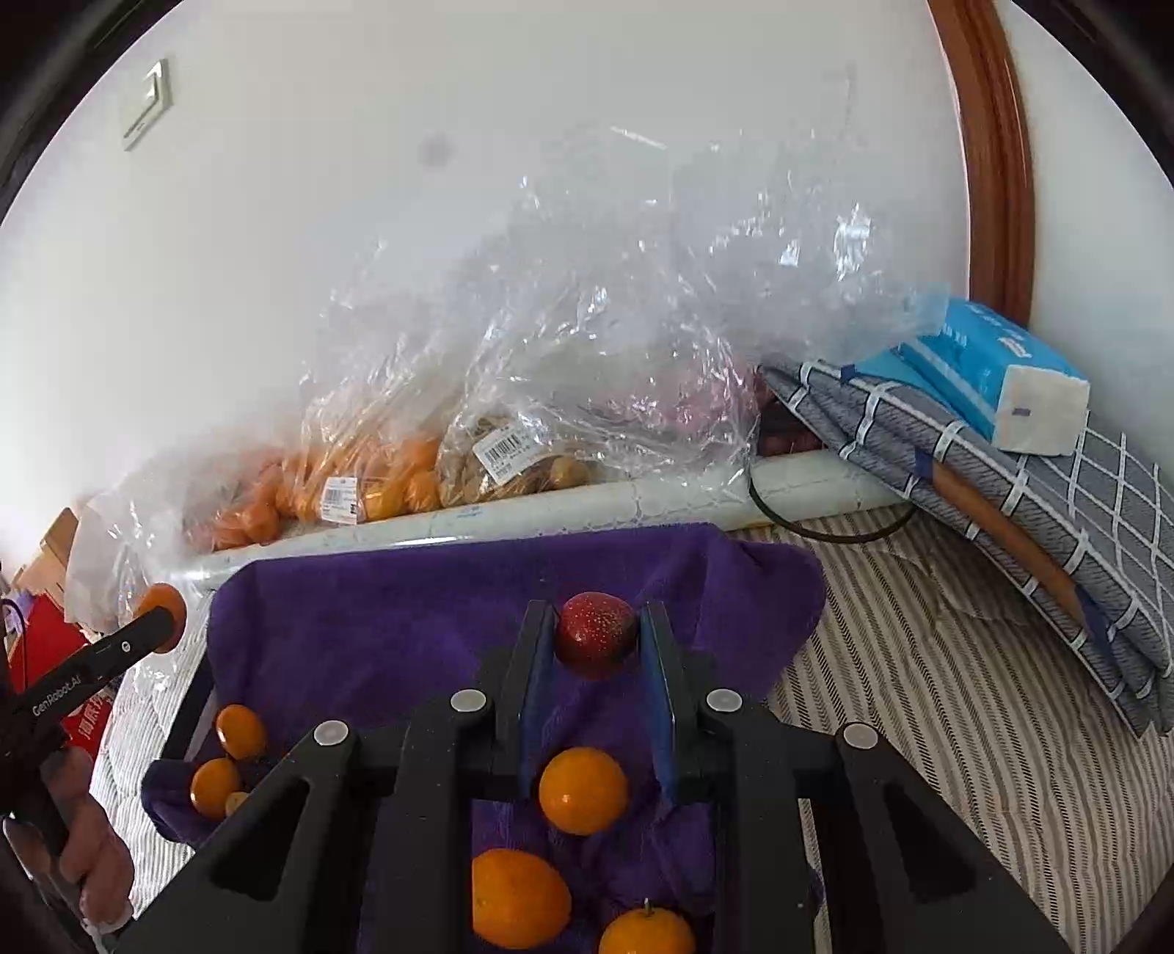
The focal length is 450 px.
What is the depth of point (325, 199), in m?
0.261
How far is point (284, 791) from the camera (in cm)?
4.8
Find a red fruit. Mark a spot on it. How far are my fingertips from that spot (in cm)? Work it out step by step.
Where the fingertips would meet: at (599, 624), depth ≈ 12.9 cm
Red fruit: at (596, 632), depth ≈ 10.9 cm
Forward = object depth - fingertip depth = 10.9 - 12.9 = -2.0 cm
Right of the fingertips ≈ -0.1 cm
Down from the fingertips ≈ -0.4 cm
Total distance = sqrt(forward^2 + right^2 + down^2) = sqrt((-2.0)^2 + (-0.1)^2 + (-0.4)^2) = 2.0 cm
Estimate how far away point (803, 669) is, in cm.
17.7
